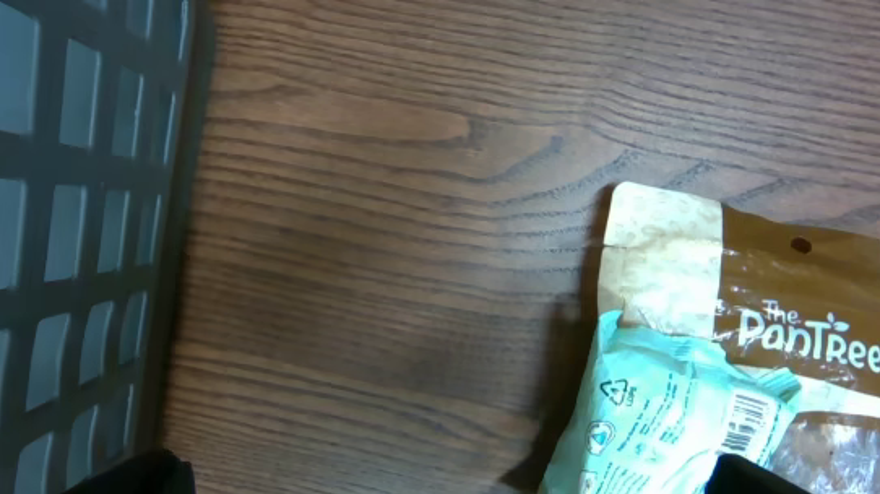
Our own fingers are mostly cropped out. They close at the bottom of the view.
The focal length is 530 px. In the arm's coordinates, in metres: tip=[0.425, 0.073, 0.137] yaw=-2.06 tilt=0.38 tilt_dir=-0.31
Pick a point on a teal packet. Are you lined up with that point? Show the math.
Teal packet: pixel (674, 411)
Where the gripper would land: (456, 342)
Error right in the image ≈ 0.076 m
Error up in the image ≈ -0.014 m
Image right, in the arm's axes = (cos(yaw), sin(yaw)) = (cos(-2.06), sin(-2.06)) = (-0.470, -0.883)
Image up, in the arm's axes = (-sin(yaw), cos(yaw)) = (0.883, -0.470)
Move = error right × image right + error up × image up = 0.076 × (-0.470, -0.883) + (-0.014) × (0.883, -0.470) = (-0.048, -0.061) m
Goal = tip + move = (0.425, 0.073) + (-0.048, -0.061) = (0.377, 0.012) m
Distance to move = √((-0.048)² + (-0.061)²) = 0.078 m
Lined up (within 0.02 m)? 0.078 ≥ 0.02, so no
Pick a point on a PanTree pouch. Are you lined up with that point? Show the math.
PanTree pouch: pixel (819, 301)
Where the gripper would land: (456, 342)
Error right in the image ≈ 0.136 m
Error up in the image ≈ 0.024 m
Image right, in the arm's axes = (cos(yaw), sin(yaw)) = (cos(-2.06), sin(-2.06)) = (-0.470, -0.883)
Image up, in the arm's axes = (-sin(yaw), cos(yaw)) = (0.883, -0.470)
Move = error right × image right + error up × image up = 0.136 × (-0.470, -0.883) + 0.024 × (0.883, -0.470) = (-0.043, -0.131) m
Goal = tip + move = (0.425, 0.073) + (-0.043, -0.131) = (0.382, -0.058) m
Distance to move = √((-0.043)² + (-0.131)²) = 0.138 m
Lined up (within 0.02 m)? 0.138 ≥ 0.02, so no
